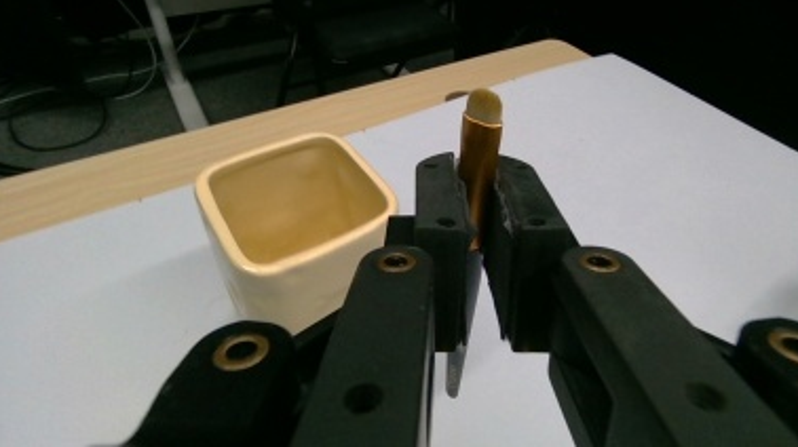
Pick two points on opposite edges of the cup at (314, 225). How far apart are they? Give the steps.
Actual span ≈ 8.0 cm
Edge pixels: (224, 259), (392, 197)
Span in pixels = √((392 - 224)² + (259 - 197)²) = 179 px
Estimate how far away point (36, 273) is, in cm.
30.4
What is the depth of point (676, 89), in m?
0.575
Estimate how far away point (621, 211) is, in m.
0.404
